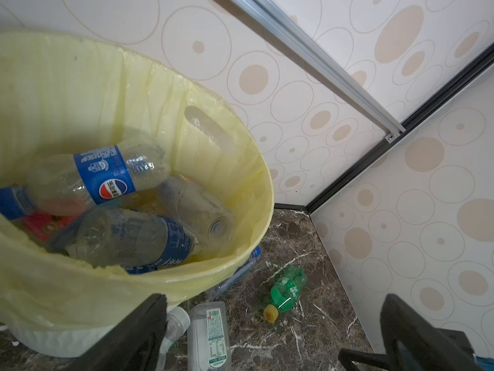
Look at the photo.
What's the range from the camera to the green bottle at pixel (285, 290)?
51 cm
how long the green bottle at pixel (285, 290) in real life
15 cm
